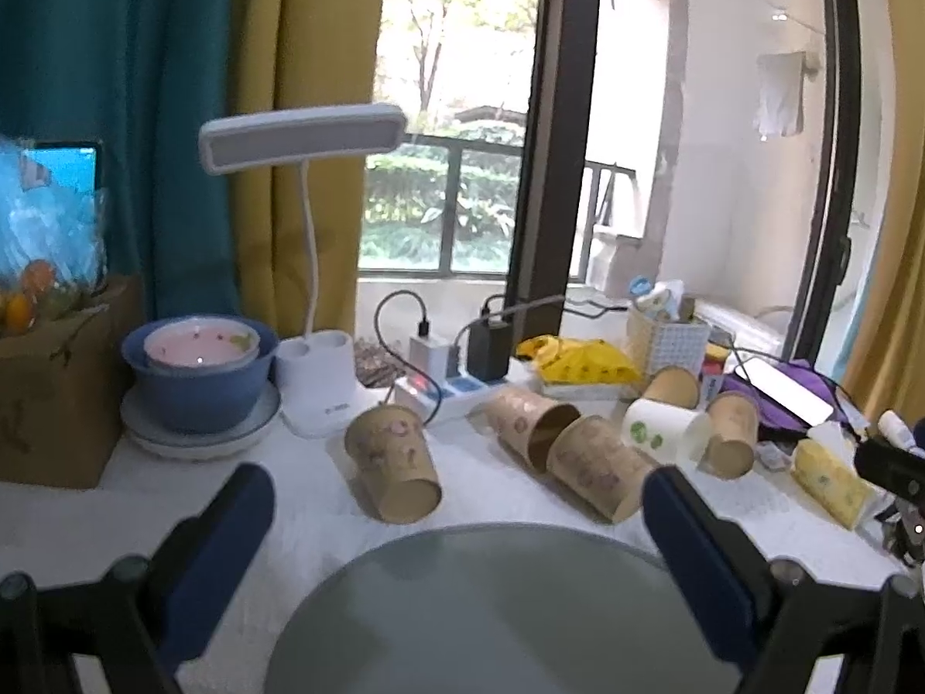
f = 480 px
[request] Which one's nearer, the round grey disc or the brown cup seen at (393, 465)?
[reply] the round grey disc
[request] Which one's nearer, the desk lamp or the white cup seen at (666, 430)?
[reply] the desk lamp
[request] What's the overall length of the brown cup seen at (393, 465)?
[reply] 101 mm
[request] I need the actual distance from the brown cup seen at (393, 465) to the white cup seen at (666, 430), not the on-screen one.
[reply] 274 mm
